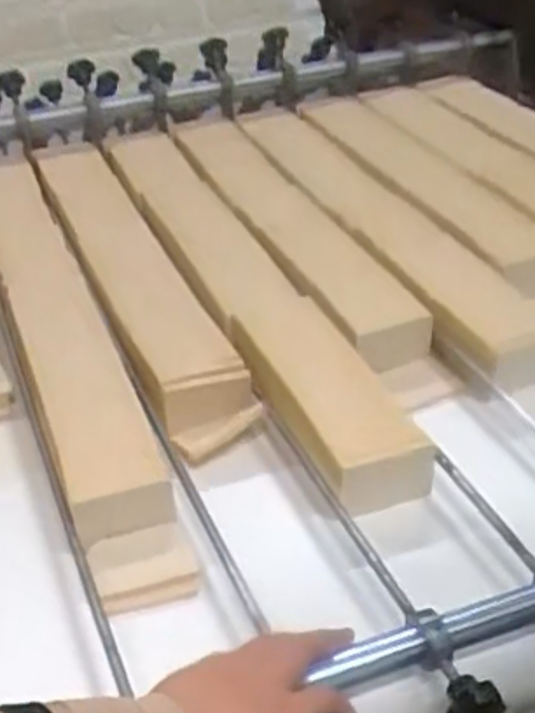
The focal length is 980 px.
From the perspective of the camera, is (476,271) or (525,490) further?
(476,271)

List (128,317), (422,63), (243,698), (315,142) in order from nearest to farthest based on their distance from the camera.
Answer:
(243,698), (128,317), (315,142), (422,63)

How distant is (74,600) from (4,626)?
75mm

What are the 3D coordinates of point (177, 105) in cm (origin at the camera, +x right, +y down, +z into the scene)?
(-12.9, -35.8, 141.7)

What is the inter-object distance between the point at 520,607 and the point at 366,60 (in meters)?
0.871

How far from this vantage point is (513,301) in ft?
3.163

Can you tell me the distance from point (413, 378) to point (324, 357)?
82 millimetres

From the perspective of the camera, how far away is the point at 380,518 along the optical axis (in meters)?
0.751

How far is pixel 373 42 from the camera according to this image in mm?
1327

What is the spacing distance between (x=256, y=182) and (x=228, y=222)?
111 millimetres

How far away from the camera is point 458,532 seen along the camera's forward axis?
732 mm

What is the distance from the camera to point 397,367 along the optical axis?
91.1cm

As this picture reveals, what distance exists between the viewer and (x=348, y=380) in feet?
2.833

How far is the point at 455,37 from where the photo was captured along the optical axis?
126.7 cm

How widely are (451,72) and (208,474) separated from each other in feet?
2.522

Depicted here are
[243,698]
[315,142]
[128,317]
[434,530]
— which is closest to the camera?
[243,698]

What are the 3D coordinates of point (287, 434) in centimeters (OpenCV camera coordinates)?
(1.6, 6.3, 78.9)

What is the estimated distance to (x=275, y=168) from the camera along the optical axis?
3.730 feet

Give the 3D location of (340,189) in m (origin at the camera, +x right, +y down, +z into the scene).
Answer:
(0.077, -0.177, 1.060)

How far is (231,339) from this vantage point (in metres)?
0.870

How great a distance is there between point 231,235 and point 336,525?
1.267 feet

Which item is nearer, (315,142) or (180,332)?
(180,332)

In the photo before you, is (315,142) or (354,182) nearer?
(354,182)
